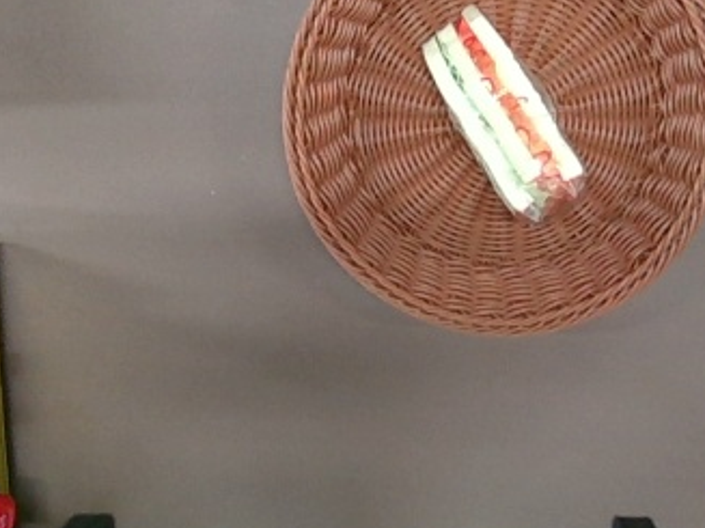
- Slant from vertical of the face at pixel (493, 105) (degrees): 42
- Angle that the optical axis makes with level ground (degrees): 72
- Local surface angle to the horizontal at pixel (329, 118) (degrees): 56
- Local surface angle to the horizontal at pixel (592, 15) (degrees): 1
